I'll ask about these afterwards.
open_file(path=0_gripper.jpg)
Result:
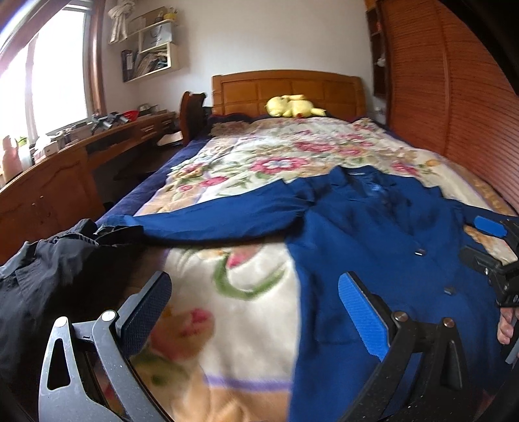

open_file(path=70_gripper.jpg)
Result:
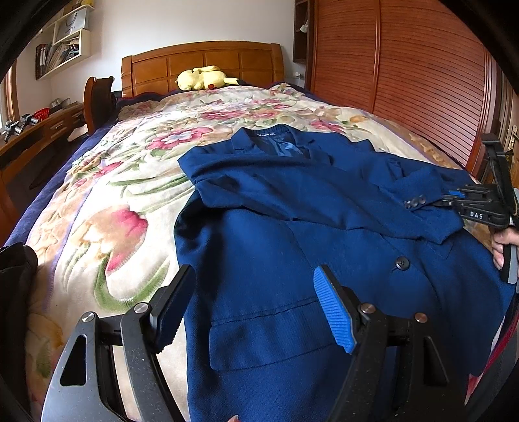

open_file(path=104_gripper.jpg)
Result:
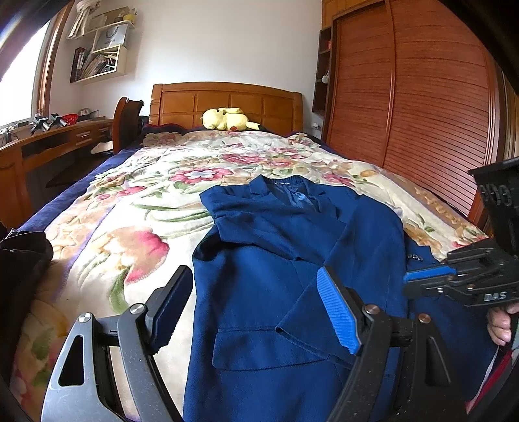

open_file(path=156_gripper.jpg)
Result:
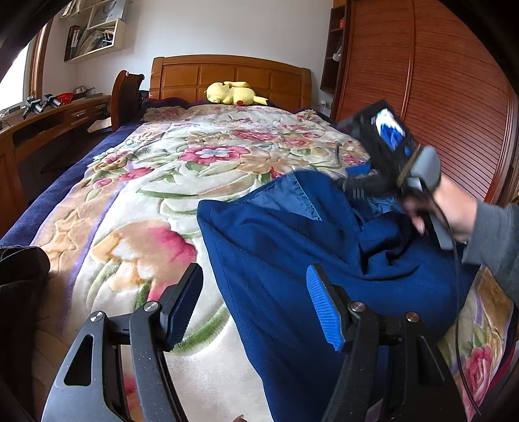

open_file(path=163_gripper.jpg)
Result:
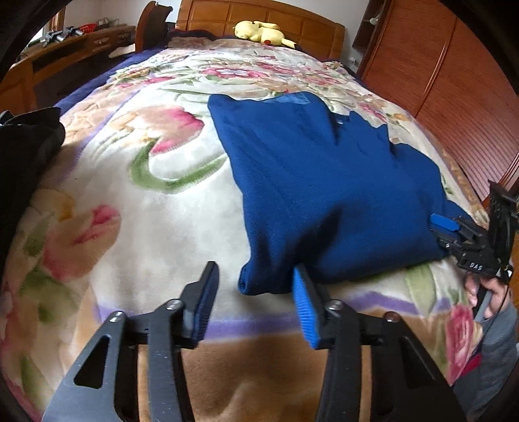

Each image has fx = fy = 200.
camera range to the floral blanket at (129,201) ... 15.5 centimetres
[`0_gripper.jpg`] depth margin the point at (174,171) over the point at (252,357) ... 51.4 centimetres
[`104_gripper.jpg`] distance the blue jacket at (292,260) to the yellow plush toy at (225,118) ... 144.2 centimetres
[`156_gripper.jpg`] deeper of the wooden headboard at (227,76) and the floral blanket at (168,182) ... the wooden headboard
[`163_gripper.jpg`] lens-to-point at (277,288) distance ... 11.8 centimetres
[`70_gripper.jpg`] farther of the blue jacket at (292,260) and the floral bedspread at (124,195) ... the floral bedspread
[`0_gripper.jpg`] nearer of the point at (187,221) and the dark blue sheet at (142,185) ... the point at (187,221)
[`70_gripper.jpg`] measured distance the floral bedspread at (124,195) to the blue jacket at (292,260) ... 31.5 centimetres
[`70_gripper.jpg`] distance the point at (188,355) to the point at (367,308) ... 13.0 centimetres
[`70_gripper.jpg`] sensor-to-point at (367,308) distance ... 8.3 centimetres
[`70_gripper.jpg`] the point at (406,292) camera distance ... 15.0 centimetres
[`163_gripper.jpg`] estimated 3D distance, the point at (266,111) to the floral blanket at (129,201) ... 21.0 centimetres
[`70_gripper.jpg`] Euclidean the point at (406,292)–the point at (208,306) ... 19.5 centimetres
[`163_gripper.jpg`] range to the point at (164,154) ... 20.0 centimetres
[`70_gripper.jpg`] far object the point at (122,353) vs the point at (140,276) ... the point at (140,276)
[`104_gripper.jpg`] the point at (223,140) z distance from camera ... 130.8 centimetres
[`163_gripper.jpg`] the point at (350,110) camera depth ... 47.7 centimetres
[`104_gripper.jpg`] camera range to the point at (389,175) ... 70.9 centimetres
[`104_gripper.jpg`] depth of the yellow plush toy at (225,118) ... 142.1 centimetres
